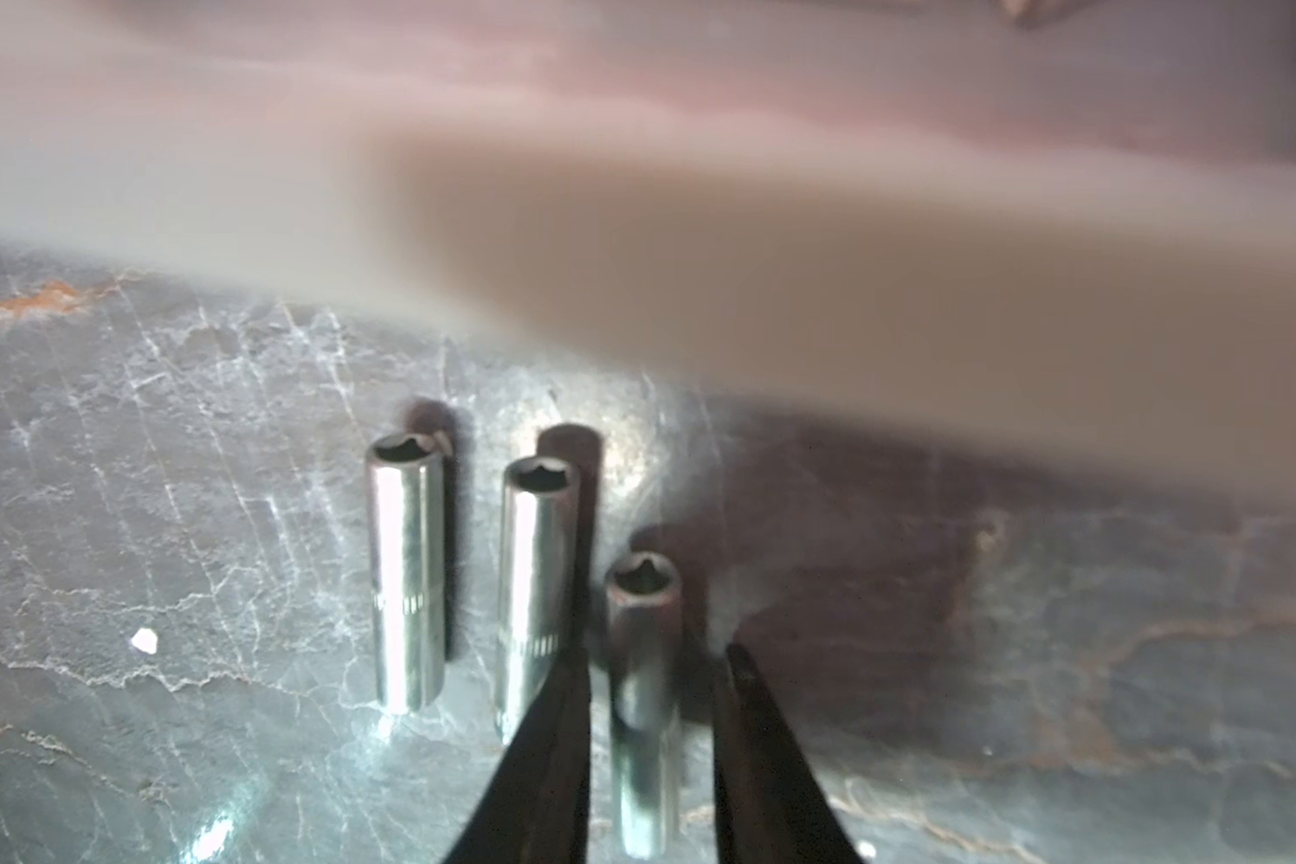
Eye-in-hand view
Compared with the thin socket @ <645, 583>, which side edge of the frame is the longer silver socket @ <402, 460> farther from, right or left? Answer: right
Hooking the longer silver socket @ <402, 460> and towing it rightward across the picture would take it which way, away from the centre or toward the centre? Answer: toward the centre
